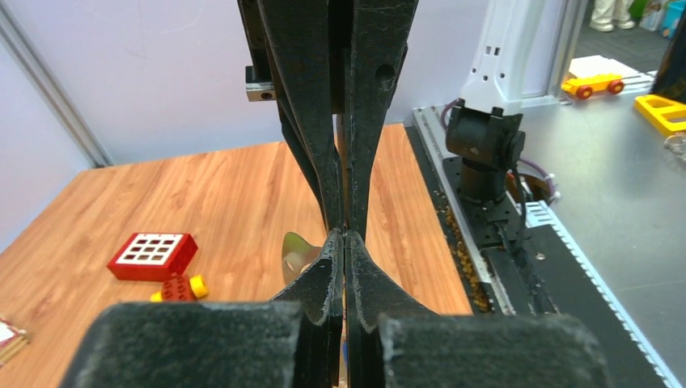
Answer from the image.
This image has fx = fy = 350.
The white grid near 151,255 is at a depth of 18.5 in.
From the viewpoint of this photo, the spot at pixel 96,364 is 1.2 in away.
Of the two, the spot at pixel 517,49 and the spot at pixel 626,115, the one nearest the camera is the spot at pixel 517,49.
Looking at the spot at pixel 586,82 and the spot at pixel 55,261, the camera sits closer to the spot at pixel 55,261.
The depth at the spot at pixel 48,115 is 27.4 in.
The spot at pixel 152,191 lies at roughly 25.7 in from the camera.
A straight line from the spot at pixel 152,191 to the white grid near 151,255 would be 9.0 in long.
